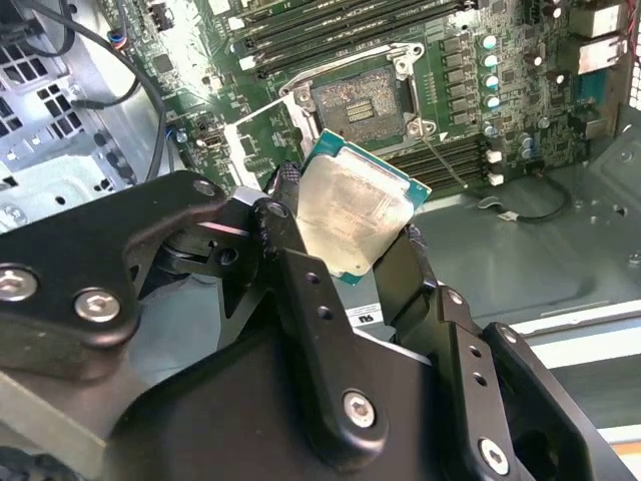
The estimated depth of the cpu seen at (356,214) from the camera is 144 mm.
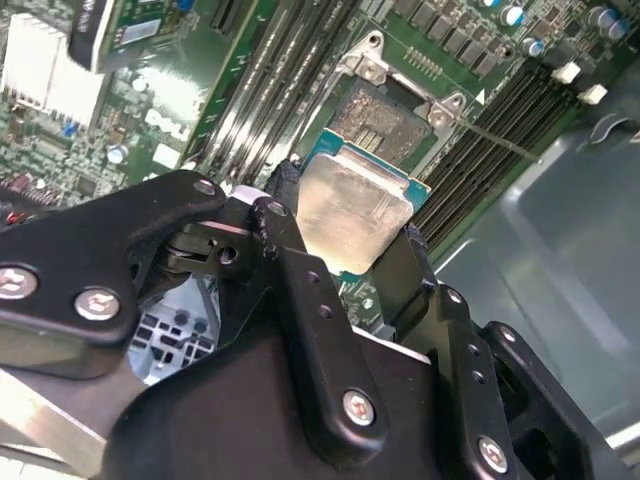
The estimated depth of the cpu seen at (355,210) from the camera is 143 mm.
